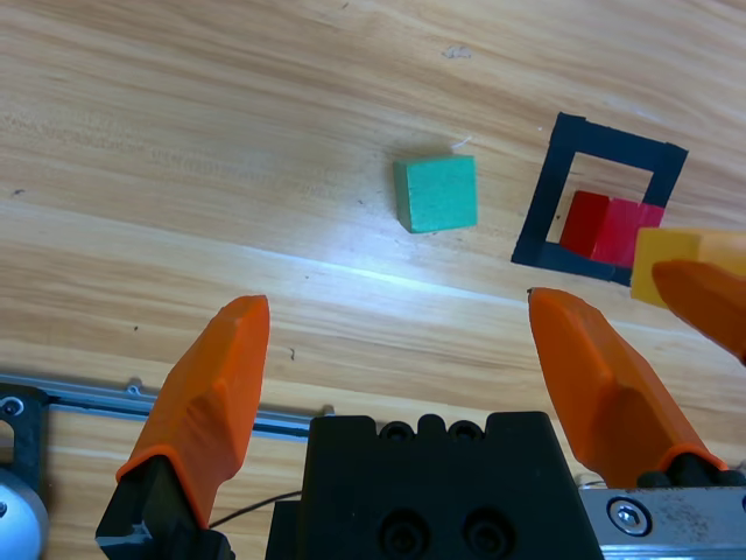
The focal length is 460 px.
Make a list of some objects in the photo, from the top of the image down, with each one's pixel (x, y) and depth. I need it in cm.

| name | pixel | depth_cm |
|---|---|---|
| green cube | [433, 194] | 26.0 |
| red cube | [604, 229] | 28.0 |
| metal rail | [131, 400] | 30.5 |
| metal rail | [667, 523] | 6.5 |

